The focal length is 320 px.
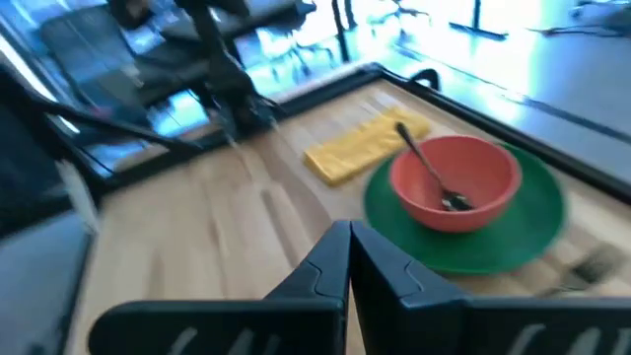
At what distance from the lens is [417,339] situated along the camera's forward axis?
0.166ft

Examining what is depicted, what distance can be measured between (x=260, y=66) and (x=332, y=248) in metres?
4.338

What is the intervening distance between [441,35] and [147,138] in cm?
365.2

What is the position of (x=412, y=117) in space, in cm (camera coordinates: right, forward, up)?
(19.2, 66.9, 12.8)

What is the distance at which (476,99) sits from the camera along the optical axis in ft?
8.034

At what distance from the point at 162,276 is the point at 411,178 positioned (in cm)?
42.5

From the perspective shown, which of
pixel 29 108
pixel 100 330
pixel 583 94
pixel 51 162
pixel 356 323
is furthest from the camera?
pixel 583 94

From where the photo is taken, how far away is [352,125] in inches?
28.59

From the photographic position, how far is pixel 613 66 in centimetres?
232.5

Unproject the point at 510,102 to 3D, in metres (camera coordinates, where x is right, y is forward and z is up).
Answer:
(1.381, 2.319, 0.562)

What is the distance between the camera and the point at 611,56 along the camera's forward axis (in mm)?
2437

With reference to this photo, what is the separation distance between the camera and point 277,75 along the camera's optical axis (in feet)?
12.754

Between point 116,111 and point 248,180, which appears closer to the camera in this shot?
point 248,180

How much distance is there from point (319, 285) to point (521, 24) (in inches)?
156.93

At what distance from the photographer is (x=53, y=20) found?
212.9cm

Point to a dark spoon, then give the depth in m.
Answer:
(432, 173), 0.476 m

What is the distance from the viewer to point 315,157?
63.4cm

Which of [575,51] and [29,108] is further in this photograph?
[575,51]
